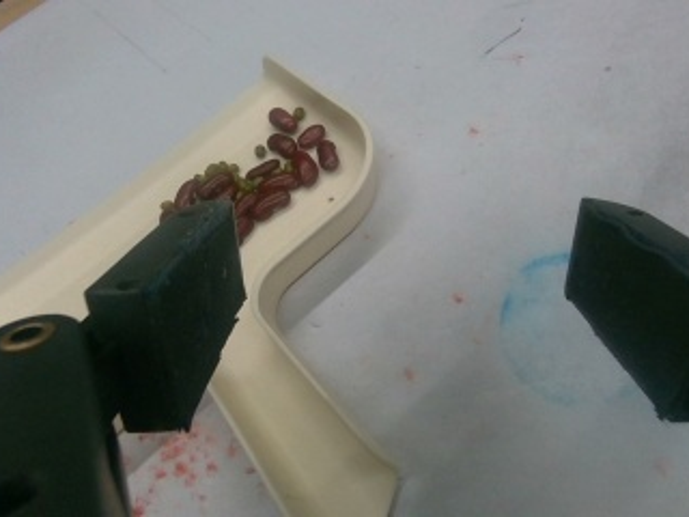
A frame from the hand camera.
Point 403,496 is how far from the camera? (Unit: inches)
5.0 inches.
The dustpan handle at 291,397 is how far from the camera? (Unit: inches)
5.9 inches.
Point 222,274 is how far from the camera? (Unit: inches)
3.9 inches.
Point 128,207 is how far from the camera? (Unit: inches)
8.4 inches.
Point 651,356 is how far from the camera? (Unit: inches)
3.1 inches.
